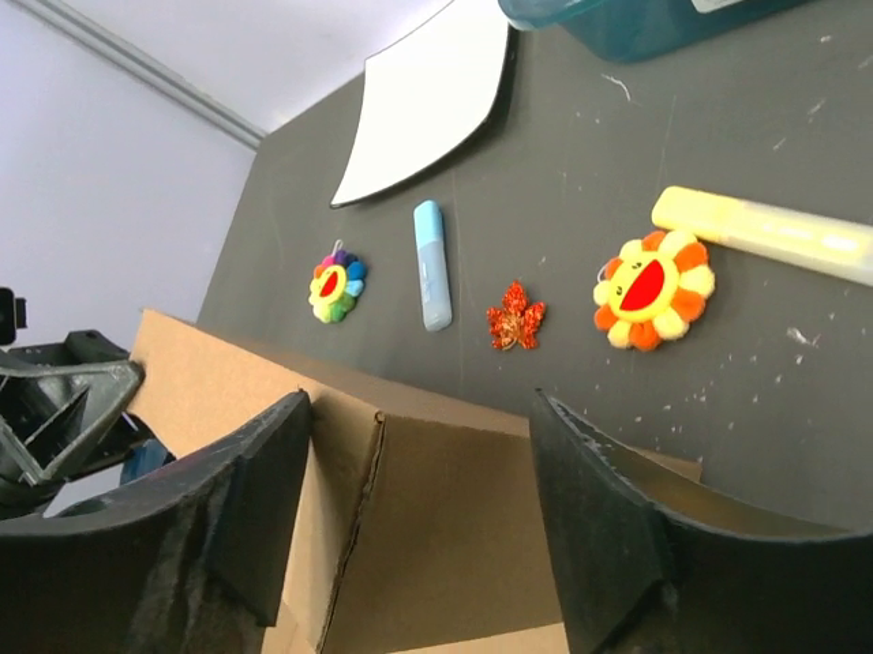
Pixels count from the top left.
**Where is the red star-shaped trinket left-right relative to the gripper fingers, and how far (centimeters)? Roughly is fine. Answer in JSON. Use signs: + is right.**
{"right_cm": 5}

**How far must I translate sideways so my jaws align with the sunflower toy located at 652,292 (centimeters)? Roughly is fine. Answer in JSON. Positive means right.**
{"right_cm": 11}

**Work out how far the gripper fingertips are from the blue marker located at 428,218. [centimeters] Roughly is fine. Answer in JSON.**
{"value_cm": 31}

